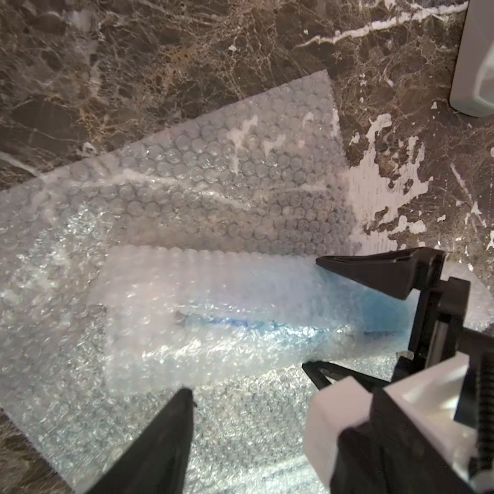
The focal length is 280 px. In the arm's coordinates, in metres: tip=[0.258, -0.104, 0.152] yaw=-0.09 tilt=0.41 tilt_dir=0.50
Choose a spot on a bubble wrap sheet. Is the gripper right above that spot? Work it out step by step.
Bubble wrap sheet: at (228, 182)
Where the gripper would land: (221, 270)
Error right in the image ≈ 0.008 m
Error up in the image ≈ 0.065 m
Image right, in the arm's axes = (cos(yaw), sin(yaw)) = (cos(-0.09), sin(-0.09)) = (0.996, -0.090)
Image up, in the arm's axes = (-sin(yaw), cos(yaw)) = (0.090, 0.996)
Move = error right × image right + error up × image up = 0.008 × (0.996, -0.090) + 0.065 × (0.090, 0.996) = (0.014, 0.064) m
Goal = tip + move = (0.258, -0.104) + (0.014, 0.064) = (0.272, -0.040) m
Distance to move = √(0.014² + 0.064²) = 0.066 m
Lined up (within 0.02 m)? 0.066 ≥ 0.02, so no
